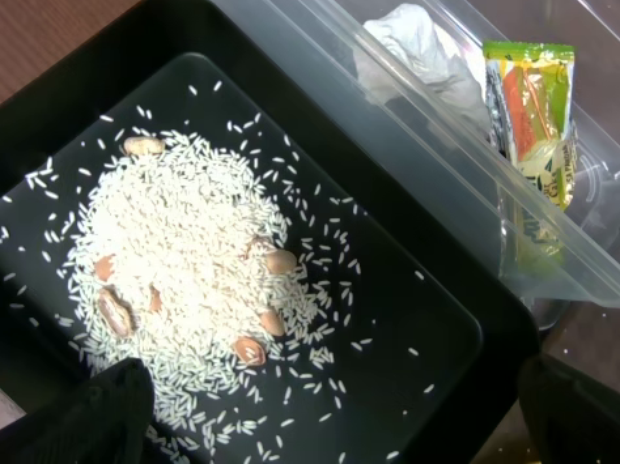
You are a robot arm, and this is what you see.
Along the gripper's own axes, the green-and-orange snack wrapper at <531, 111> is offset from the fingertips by 5 inches to the right, 1 inch up and 7 inches forward.
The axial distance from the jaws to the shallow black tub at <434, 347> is 5 inches.
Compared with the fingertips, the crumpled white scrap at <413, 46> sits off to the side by 2 inches to the right.
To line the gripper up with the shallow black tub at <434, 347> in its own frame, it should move 2 inches to the right and 4 inches down.
